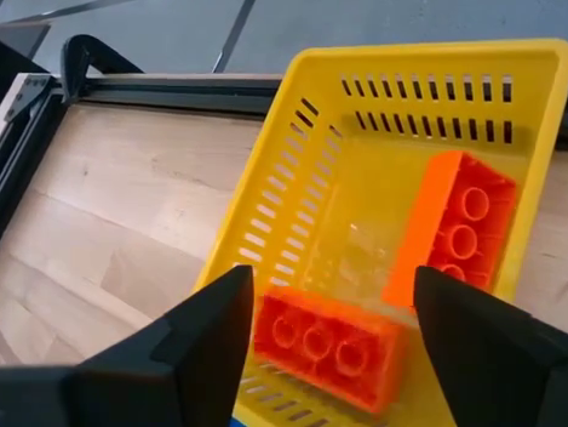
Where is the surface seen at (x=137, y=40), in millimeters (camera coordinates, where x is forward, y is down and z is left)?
(2234, -977, 826)

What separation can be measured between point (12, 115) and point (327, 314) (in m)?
0.453

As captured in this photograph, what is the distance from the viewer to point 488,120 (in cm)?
16.1

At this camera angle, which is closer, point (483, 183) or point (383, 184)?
point (483, 183)

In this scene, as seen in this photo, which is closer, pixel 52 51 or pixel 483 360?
pixel 483 360

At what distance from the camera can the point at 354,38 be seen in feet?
4.502

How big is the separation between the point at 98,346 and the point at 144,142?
0.160 metres

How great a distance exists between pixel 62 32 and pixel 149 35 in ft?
3.784

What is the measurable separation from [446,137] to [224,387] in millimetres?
151

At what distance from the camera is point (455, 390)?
0.268 feet

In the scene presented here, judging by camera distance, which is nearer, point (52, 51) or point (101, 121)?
point (101, 121)

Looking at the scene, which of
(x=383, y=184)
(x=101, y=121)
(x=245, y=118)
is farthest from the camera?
(x=101, y=121)

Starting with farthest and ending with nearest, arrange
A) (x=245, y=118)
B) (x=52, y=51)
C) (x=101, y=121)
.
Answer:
(x=52, y=51) > (x=101, y=121) > (x=245, y=118)

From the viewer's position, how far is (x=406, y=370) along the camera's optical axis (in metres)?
0.162

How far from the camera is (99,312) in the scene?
288 millimetres

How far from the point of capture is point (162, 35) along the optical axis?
210.2 centimetres

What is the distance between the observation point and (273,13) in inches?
65.57

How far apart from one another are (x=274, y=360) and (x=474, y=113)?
0.131 m

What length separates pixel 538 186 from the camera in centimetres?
11.1

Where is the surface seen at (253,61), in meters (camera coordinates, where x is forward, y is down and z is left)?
(1.629, -0.633, 0.124)

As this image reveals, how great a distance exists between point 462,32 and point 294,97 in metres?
1.209

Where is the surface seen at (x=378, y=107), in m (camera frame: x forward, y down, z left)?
(0.185, -0.051, -0.045)

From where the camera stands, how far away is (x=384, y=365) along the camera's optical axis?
141 millimetres
